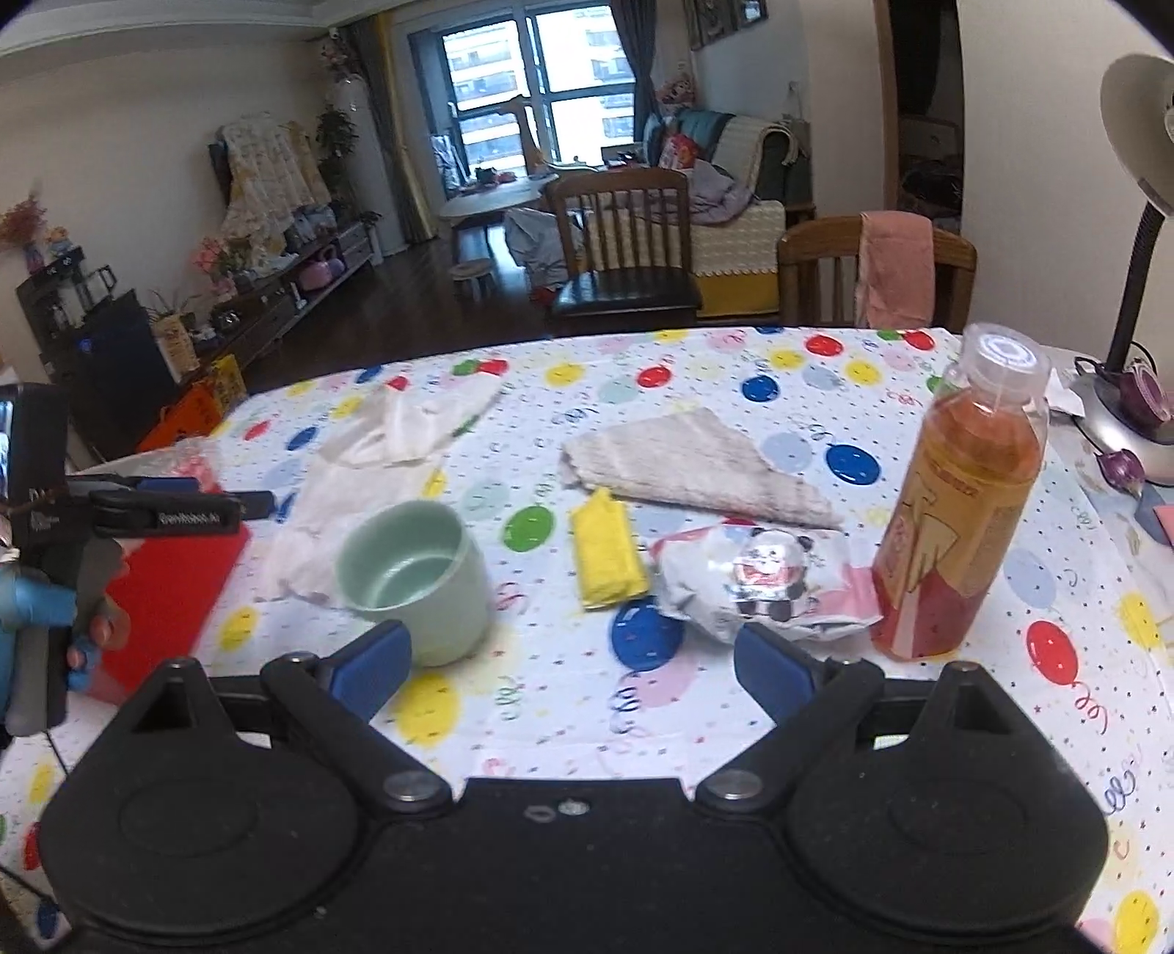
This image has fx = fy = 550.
To tow the mug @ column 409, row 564 toward the nearer side edge of the picture, do you pull it left?
yes
The arm must reach the mug, starting from the yellow sponge; which direction across the image is that, right or left?
left
Starting at the middle of the photo, does the path to the towel @ column 894, row 282 head away from or towards the right border?
towards
If you had to point to where the towel @ column 894, row 282 isn't, would you point left or right of centre?
left
